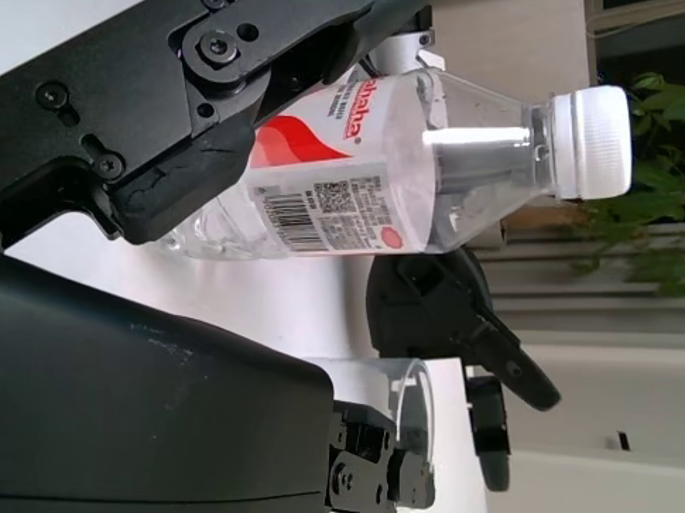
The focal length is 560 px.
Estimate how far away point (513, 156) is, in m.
0.160
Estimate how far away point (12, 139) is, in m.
0.066
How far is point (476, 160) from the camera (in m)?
0.162
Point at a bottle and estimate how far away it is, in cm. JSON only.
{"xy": [411, 161], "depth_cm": 16.1}
